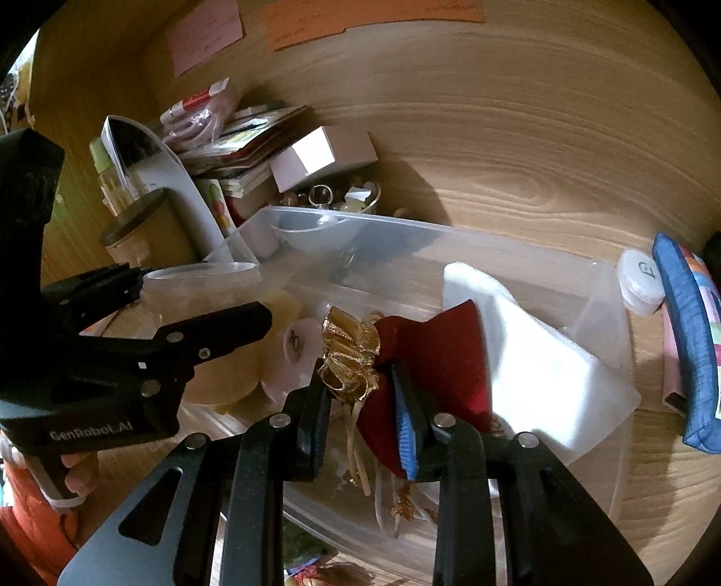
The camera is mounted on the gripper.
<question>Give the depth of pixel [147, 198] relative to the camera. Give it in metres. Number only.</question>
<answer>0.227</answer>
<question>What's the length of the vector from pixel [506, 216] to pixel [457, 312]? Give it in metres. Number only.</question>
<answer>0.178</answer>
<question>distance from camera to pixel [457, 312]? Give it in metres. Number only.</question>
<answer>0.118</answer>
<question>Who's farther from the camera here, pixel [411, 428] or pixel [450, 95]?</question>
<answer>pixel [450, 95]</answer>
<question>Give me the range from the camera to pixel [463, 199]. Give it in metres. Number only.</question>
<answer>0.247</answer>
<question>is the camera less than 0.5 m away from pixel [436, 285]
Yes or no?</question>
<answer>Yes.</answer>
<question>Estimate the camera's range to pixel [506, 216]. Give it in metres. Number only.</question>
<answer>0.235</answer>
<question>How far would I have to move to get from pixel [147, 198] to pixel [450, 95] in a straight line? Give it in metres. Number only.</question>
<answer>0.319</answer>
